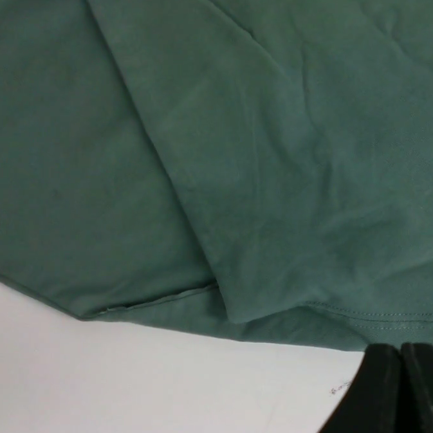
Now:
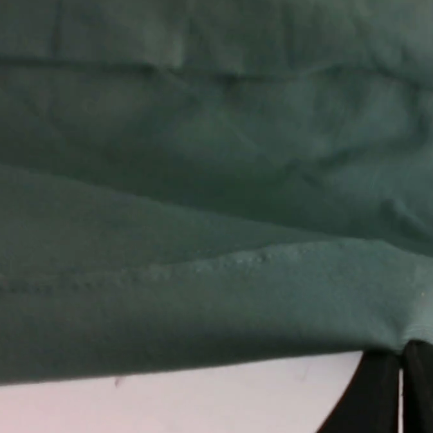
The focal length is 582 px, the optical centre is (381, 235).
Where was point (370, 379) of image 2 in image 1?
on the gripper
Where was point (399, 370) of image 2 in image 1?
on the gripper
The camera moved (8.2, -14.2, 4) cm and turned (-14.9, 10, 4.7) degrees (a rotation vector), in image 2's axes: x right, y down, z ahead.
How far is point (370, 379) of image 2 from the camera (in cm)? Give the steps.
Match in image 1: it moves with the camera, so can't triangulate
Depth ≈ 9.8 cm
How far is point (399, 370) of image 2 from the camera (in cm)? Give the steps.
Match in image 1: it moves with the camera, so can't triangulate
Depth ≈ 10.3 cm
